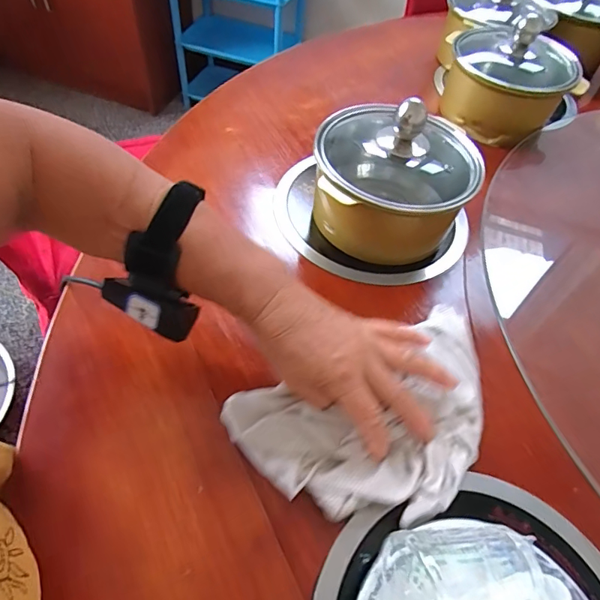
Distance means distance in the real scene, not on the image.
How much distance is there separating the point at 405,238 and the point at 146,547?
0.332 metres

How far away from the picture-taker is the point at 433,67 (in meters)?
0.759

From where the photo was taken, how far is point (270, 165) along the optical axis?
0.537 meters

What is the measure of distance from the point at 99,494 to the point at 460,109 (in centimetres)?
63.9

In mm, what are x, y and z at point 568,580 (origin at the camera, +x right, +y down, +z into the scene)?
(171, 179, 281)

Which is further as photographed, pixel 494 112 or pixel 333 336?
pixel 494 112

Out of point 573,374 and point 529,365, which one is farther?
point 529,365

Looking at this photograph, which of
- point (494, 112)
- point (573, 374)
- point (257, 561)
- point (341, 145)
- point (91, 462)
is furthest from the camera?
point (573, 374)

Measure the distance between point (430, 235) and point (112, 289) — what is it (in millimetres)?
296

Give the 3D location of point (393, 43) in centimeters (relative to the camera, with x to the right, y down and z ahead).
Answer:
(15.9, -43.5, 75.1)

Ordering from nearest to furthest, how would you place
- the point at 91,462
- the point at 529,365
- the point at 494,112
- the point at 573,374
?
the point at 91,462 < the point at 494,112 < the point at 573,374 < the point at 529,365

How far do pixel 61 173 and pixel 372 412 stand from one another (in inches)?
9.98

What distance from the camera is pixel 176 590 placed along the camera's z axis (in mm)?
278

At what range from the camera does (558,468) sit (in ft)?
1.137

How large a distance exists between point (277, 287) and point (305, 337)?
4.1 cm

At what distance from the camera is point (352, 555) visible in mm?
299

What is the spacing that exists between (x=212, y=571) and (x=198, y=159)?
434 millimetres

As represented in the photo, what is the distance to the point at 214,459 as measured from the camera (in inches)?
12.86

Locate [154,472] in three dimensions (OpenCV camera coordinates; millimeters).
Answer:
(-105, 124, 318)

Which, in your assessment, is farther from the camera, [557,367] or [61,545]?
[557,367]

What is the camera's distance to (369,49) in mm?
698

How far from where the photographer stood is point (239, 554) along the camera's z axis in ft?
0.953

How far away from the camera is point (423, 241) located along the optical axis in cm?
44.6
